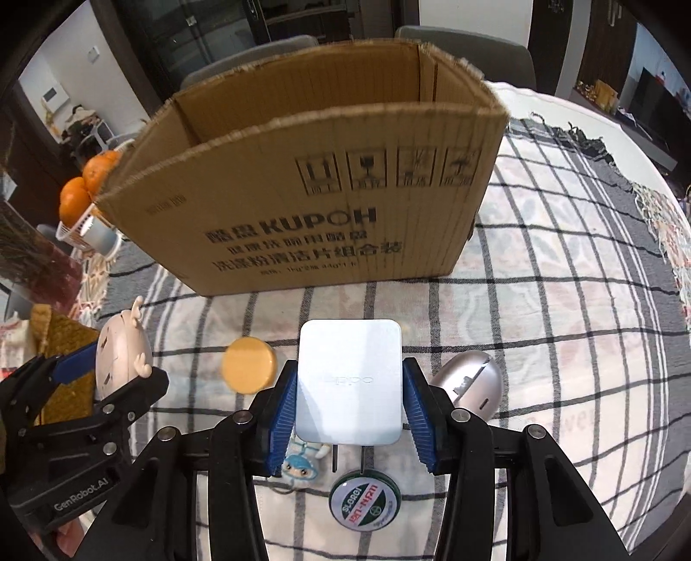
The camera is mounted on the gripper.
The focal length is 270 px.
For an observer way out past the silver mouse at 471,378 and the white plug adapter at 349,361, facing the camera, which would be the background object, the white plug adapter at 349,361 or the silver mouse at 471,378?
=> the white plug adapter
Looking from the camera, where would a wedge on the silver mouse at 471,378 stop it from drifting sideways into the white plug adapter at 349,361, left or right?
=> left
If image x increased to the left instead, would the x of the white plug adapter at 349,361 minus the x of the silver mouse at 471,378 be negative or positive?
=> positive
